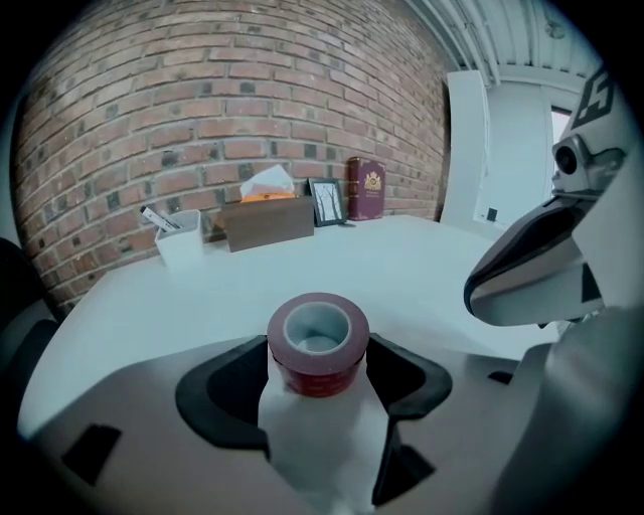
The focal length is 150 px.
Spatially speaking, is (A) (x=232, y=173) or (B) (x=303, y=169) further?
(B) (x=303, y=169)

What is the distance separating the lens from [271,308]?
0.165 meters

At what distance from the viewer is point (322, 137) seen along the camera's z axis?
0.409 meters

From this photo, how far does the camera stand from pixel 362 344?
77 millimetres

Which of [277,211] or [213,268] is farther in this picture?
[277,211]

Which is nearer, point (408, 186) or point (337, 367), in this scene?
point (337, 367)

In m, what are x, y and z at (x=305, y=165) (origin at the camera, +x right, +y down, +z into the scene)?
(-0.053, -0.284, 0.421)

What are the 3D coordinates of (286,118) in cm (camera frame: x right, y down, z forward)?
(-10.3, -39.4, 33.2)

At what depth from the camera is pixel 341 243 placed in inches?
13.56

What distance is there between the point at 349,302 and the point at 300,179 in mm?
436

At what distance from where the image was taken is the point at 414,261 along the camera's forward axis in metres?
0.275

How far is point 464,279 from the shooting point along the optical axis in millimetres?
213

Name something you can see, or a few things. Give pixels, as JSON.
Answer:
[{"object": "tape roll", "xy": [318, 338]}]

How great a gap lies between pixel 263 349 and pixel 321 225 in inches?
16.49

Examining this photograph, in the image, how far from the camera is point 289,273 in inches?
9.14

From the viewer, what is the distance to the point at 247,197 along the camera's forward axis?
0.316m

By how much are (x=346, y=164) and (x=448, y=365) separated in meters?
0.588
